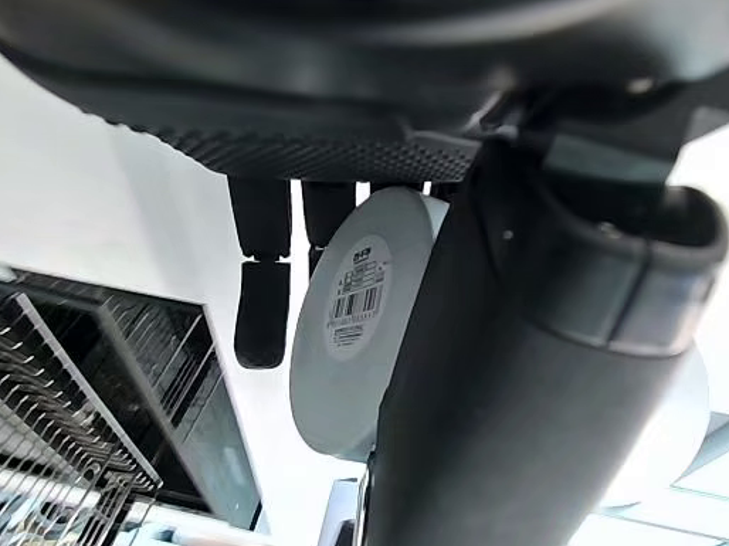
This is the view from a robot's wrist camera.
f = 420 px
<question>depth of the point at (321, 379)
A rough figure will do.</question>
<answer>11 cm</answer>
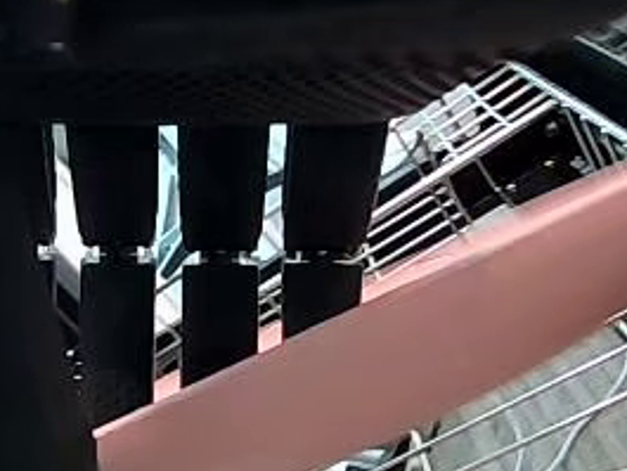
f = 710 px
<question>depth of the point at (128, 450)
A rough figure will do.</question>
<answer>9 cm</answer>
